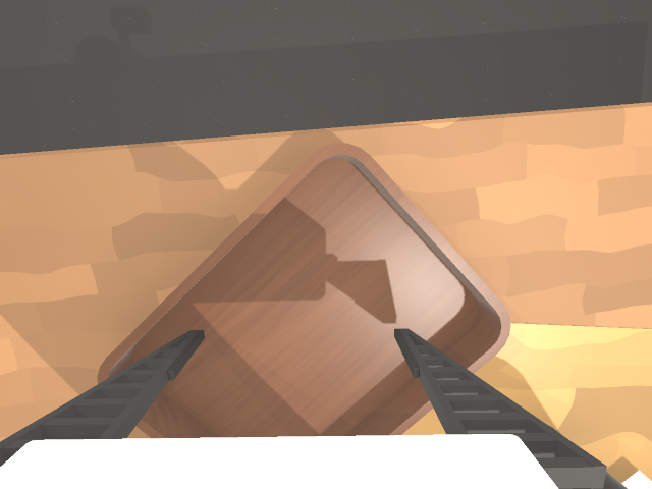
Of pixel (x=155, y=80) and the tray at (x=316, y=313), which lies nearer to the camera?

That would be the tray at (x=316, y=313).

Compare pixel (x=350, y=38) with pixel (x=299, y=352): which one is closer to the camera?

Pixel (x=299, y=352) is closest.

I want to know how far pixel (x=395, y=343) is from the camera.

I'd say 17.9 centimetres.

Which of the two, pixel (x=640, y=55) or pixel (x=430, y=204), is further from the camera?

The more distant is pixel (x=640, y=55).

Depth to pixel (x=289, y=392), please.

Maybe 18.1 centimetres.

